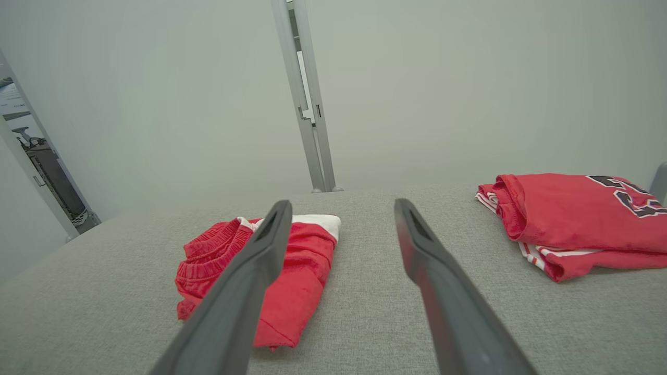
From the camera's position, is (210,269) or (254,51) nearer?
(210,269)

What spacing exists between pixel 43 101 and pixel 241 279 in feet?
4.31

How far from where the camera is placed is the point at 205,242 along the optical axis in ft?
0.93

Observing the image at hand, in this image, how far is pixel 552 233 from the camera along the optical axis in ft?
0.86

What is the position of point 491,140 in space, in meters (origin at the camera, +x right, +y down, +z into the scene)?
(0.436, -0.128, 0.698)

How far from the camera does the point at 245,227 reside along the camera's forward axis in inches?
12.55

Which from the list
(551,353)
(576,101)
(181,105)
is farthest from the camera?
(181,105)

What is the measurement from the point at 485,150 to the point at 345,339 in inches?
26.78

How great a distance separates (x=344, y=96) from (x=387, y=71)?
0.423 ft

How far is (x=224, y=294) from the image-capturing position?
0.223 feet

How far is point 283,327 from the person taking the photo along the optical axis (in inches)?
8.26

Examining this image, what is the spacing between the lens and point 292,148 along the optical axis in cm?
80.3

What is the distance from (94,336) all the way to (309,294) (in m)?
0.25

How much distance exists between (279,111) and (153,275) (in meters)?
0.54

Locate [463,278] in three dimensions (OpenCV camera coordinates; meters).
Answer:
(0.037, 0.025, 0.071)

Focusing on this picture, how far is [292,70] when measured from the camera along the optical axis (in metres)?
0.70

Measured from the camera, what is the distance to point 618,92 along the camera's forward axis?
600mm

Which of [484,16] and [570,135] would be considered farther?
[570,135]

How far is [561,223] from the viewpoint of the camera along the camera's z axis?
269 millimetres

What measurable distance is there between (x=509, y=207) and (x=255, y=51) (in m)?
0.70

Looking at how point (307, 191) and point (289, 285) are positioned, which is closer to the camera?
point (289, 285)

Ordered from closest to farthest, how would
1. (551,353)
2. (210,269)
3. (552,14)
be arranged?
(551,353) < (210,269) < (552,14)

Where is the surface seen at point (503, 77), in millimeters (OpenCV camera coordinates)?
(430, -274, 631)
